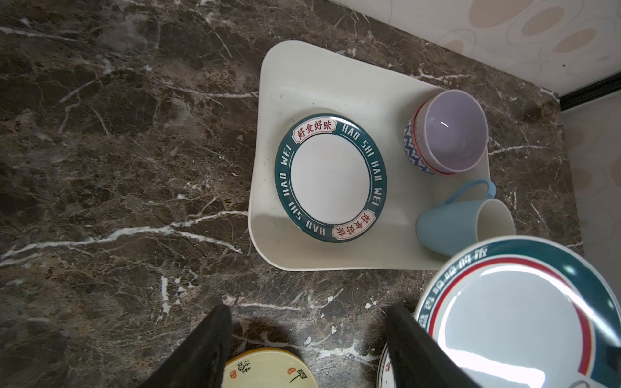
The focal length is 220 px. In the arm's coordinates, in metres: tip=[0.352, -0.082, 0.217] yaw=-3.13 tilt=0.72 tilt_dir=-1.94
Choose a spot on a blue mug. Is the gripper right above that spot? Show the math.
Blue mug: at (450, 228)
Spot straight below the gripper: (256, 266)
Gap right in the picture: about 0.259 m
Gap up in the picture: about 0.045 m
Picture right, in the arm's axes = (cos(yaw), sin(yaw)) = (cos(-3.13), sin(-3.13)) = (-1.000, -0.012)
Picture up, in the arm's axes = (-sin(yaw), cos(yaw)) = (0.012, -1.000)
Move = gap right * picture right + gap up * picture up = 0.259 * (-1.000, -0.012) + 0.045 * (0.012, -1.000) = (-0.258, -0.048) m
Goal = tip + move = (0.352, -0.082) + (-0.258, -0.048) = (0.094, -0.130) m
Length of the move = sqrt((-0.258)^2 + (-0.048)^2) = 0.262 m
Lined up (within 0.02 m)? 0.262 >= 0.02, so no
